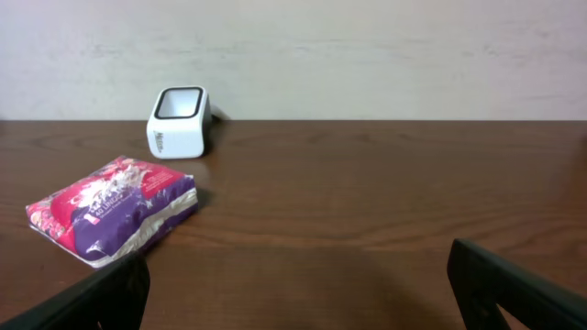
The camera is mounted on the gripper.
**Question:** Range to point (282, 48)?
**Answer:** ~53.1 centimeters.

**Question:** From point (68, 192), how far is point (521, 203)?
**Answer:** ~53.5 centimeters.

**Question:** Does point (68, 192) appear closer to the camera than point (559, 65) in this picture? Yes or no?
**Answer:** Yes.

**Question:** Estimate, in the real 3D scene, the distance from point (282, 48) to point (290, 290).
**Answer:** ~41.3 centimeters.

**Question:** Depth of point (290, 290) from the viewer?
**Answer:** ~27.5 centimeters.

